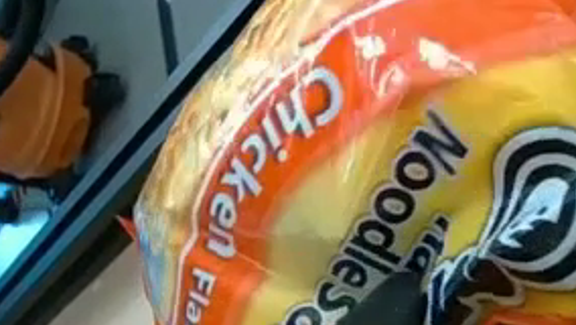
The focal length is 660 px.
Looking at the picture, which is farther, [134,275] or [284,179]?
[134,275]

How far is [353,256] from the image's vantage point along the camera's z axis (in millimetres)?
104

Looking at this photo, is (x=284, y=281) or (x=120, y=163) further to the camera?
(x=120, y=163)

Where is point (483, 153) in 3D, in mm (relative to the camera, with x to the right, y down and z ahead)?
(27, -1, 89)

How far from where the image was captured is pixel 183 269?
0.436 ft

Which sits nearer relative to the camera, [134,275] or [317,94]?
[317,94]

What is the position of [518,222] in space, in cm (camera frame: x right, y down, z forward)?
(2.9, 0.7, 8.0)

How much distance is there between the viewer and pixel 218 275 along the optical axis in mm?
126

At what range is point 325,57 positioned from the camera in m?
0.11

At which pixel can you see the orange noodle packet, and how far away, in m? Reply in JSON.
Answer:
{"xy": [469, 139], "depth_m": 0.090}

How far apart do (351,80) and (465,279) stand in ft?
0.13

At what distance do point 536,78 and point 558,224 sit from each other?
0.02 metres

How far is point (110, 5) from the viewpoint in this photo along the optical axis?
8.357ft

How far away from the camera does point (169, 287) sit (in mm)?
138

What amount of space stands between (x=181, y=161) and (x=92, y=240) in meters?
0.12

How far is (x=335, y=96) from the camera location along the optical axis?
108 mm

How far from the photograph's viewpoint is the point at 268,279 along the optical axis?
118 millimetres

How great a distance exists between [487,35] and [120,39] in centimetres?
241.8
